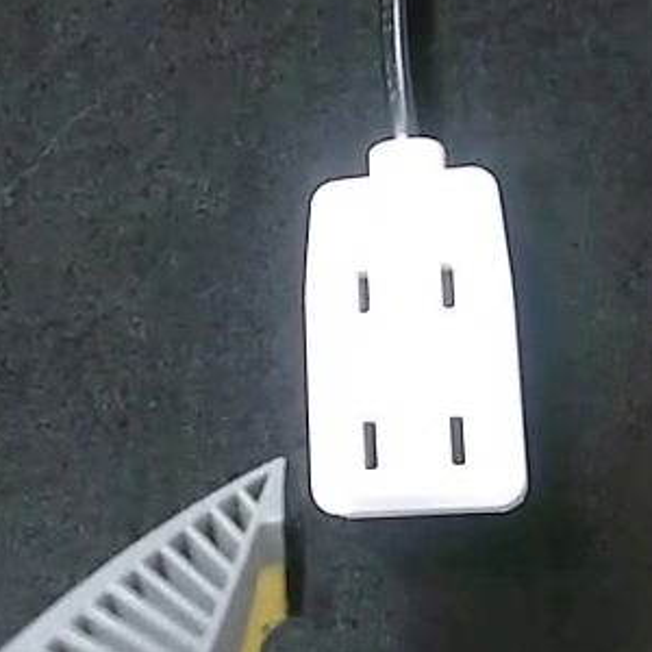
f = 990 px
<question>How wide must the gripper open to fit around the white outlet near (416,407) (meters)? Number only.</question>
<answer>0.028</answer>
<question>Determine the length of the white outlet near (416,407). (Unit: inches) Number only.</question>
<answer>2.2</answer>
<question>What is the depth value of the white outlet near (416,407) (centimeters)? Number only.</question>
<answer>13.3</answer>
